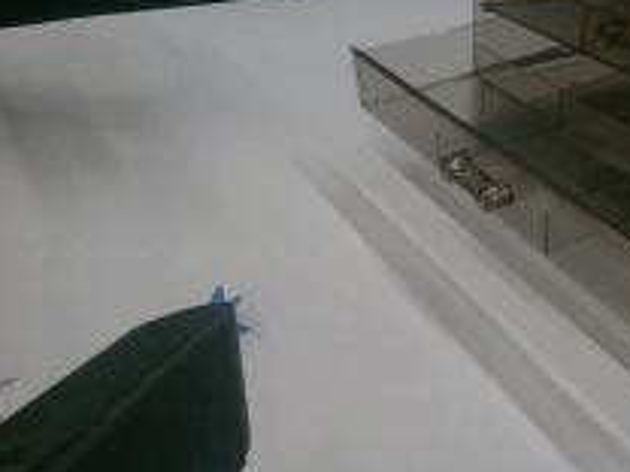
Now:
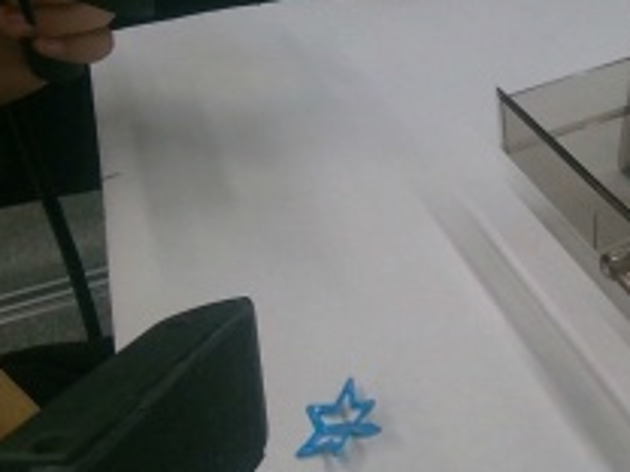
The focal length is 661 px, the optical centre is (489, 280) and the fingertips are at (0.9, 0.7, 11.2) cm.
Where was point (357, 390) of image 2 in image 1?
[226, 295]
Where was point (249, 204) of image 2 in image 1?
[127, 169]
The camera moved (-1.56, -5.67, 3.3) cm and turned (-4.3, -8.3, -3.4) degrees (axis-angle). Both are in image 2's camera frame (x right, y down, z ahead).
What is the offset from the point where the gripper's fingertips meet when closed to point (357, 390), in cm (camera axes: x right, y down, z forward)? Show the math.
Same point in image 1: (226, 295)
Lens distortion: small
With the camera's turn undone = (226, 295) rotated by (4.3, 8.3, 3.4) degrees = (332, 234)
Disparity in y = 234 - 390 = -156 px
Pixels from centre = 234 - 280 = -46 px
Depth = (focal length * move down - pixels from centre * move ahead) / disparity = (661 * (-5.67) - (-46) * 3.3) / (-156) = (-3747.87 - (-151.8)) / (-156) = -3596.07 / (-156) = 23.1 cm
Right of the camera = (x - centre x) * depth / focal length = (357 - 489) * 23.1 / 661 = -4.6 cm
Down from the camera = (y - centre y) * depth / focal length = (390 - 280) * 23.1 / 661 = 3.8 cm
Offset = (right, down, depth) - fingertips = (-4.6, 3.8, 23.1) - (0.9, 0.7, 11.2) = (-5.5, 3.1, 11.9) cm
If I closed now, would that point be between the fingertips? no
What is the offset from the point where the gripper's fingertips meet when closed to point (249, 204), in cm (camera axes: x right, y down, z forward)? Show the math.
Same point in image 1: (127, 169)
Lens distortion: small
With the camera's turn undone = (127, 169) rotated by (4.3, 8.3, 3.4) degrees = (247, 108)
Disparity in y = 108 - 204 = -96 px
Pixels from centre = 108 - 280 = -172 px
Depth = (focal length * move down - pixels from centre * move ahead) / disparity = (661 * (-5.67) - (-172) * 3.3) / (-96) = (-3747.87 - (-567.6)) / (-96) = -3180.27 / (-96) = 33.1 cm
Right of the camera = (x - centre x) * depth / focal length = (249 - 489) * 33.1 / 661 = -12.0 cm
Down from the camera = (y - centre y) * depth / focal length = (204 - 280) * 33.1 / 661 = -3.8 cm
Offset = (right, down, depth) - fingertips = (-12.0, -3.8, 33.1) - (0.9, 0.7, 11.2) = (-12.9, -4.5, 21.9) cm
If I closed now, would that point be between the fingertips? no
